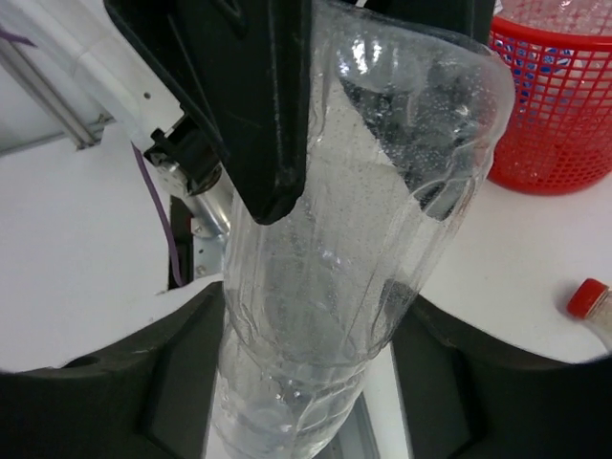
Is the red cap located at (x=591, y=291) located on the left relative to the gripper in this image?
no
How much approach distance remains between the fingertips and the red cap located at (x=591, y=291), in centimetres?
about 10.6 centimetres
